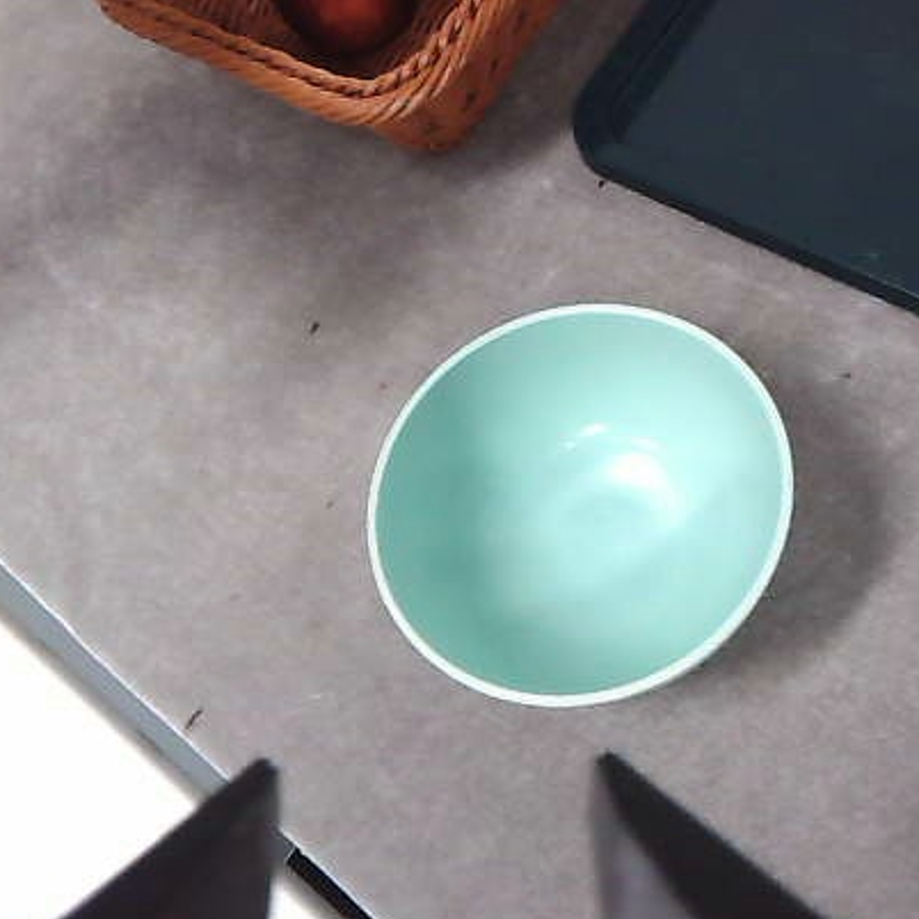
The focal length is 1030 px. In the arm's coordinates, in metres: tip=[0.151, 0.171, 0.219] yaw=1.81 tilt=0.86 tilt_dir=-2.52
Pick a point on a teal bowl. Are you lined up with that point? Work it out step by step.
Teal bowl: pixel (586, 508)
Spot straight below the gripper: (705, 906)
Error right in the image ≈ -0.024 m
Error up in the image ≈ 0.124 m
Image right, in the arm's axes = (cos(yaw), sin(yaw)) = (cos(1.81), sin(1.81)) = (-0.237, 0.972)
Image up, in the arm's axes = (-sin(yaw), cos(yaw)) = (-0.972, -0.237)
Move = error right × image right + error up × image up = -0.024 × (-0.237, 0.972) + 0.124 × (-0.972, -0.237) = (-0.115, -0.053) m
Goal = tip + move = (0.151, 0.171) + (-0.115, -0.053) = (0.036, 0.118) m
Length of the move = √((-0.115)² + (-0.053)²) = 0.127 m
Lined up (within 0.02 m)? 0.127 ≥ 0.02, so no
